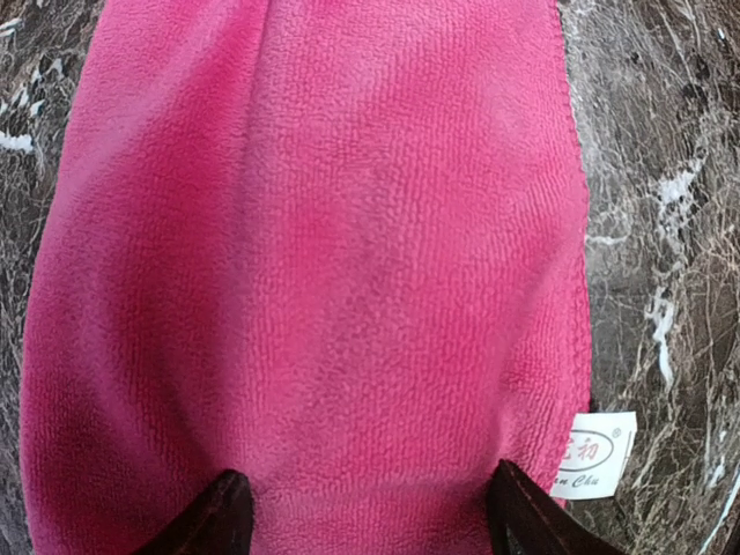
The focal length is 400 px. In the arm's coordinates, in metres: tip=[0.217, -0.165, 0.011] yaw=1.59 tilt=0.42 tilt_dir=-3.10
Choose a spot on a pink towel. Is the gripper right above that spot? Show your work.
Pink towel: at (309, 283)
Going straight down, the gripper lands at: (369, 488)
Offset right in the picture ≈ -0.012 m
Offset up in the picture ≈ 0.052 m
Picture right, in the arm's axes = (cos(yaw), sin(yaw)) = (cos(1.59), sin(1.59)) = (-0.019, 1.000)
Picture up, in the arm's axes = (-sin(yaw), cos(yaw)) = (-1.000, -0.019)
Move = offset right · picture right + offset up · picture up = -0.012 · (-0.019, 1.000) + 0.052 · (-1.000, -0.019) = (-0.052, -0.013) m
Goal = tip + move = (0.217, -0.165) + (-0.052, -0.013) = (0.165, -0.178) m
Length of the move = √((-0.052)² + (-0.013)²) = 0.054 m
Lined up (within 0.02 m)? 0.054 ≥ 0.02, so no
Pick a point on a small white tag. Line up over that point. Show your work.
Small white tag: at (602, 436)
Going straight down, the gripper lands at: (369, 488)
Offset right in the picture ≈ 0.067 m
Offset up in the picture ≈ 0.008 m
Picture right, in the arm's axes = (cos(yaw), sin(yaw)) = (cos(1.59), sin(1.59)) = (-0.019, 1.000)
Picture up, in the arm's axes = (-sin(yaw), cos(yaw)) = (-1.000, -0.019)
Move = offset right · picture right + offset up · picture up = 0.067 · (-0.019, 1.000) + 0.008 · (-1.000, -0.019) = (-0.009, 0.067) m
Goal = tip + move = (0.217, -0.165) + (-0.009, 0.067) = (0.208, -0.098) m
Length of the move = √((-0.009)² + 0.067²) = 0.068 m
Already lined up (within 0.02 m)? 0.068 ≥ 0.02, so no
